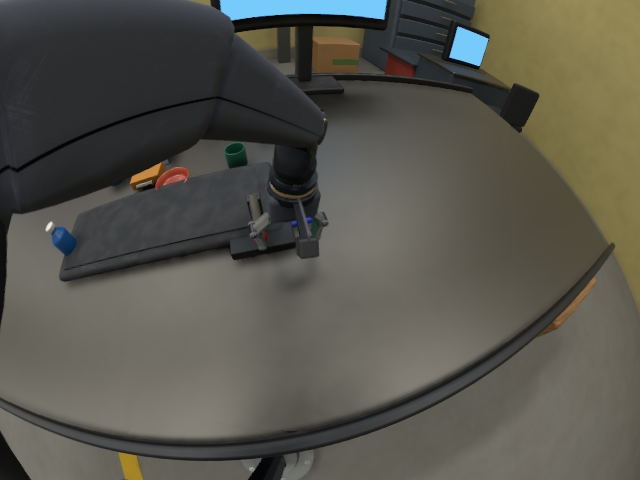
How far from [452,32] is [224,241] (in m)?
3.329

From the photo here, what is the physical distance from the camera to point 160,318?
0.380 meters

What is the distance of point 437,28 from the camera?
9.141 feet

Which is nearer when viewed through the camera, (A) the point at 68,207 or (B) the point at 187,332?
(B) the point at 187,332

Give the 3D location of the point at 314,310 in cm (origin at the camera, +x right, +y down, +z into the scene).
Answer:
(-1.0, 12.3, 41.3)

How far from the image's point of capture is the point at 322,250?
48.1cm

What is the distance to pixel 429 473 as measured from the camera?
2.490ft

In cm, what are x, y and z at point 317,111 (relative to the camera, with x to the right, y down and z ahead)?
(-0.2, -10.6, 18.3)

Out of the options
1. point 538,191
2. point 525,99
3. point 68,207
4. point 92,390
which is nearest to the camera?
point 92,390

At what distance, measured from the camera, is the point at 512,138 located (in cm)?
87.8

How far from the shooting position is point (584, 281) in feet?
1.322

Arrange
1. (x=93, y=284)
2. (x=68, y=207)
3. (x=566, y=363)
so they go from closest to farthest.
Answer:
(x=93, y=284) < (x=68, y=207) < (x=566, y=363)

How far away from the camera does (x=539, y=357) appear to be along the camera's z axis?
1068mm

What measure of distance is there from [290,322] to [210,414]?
0.216 metres

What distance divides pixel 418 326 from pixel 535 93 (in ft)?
9.726

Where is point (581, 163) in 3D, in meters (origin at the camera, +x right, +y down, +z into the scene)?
(3.873, -1.133, 1.973)

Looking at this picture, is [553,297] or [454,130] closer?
[553,297]

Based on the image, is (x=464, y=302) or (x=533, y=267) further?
(x=533, y=267)

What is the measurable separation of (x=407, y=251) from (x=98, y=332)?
27.29 inches

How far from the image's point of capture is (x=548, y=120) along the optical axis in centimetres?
233.1

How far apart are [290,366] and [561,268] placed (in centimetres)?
79.0

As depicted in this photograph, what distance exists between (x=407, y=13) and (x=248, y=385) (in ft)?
15.554

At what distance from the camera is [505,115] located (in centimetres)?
177.1
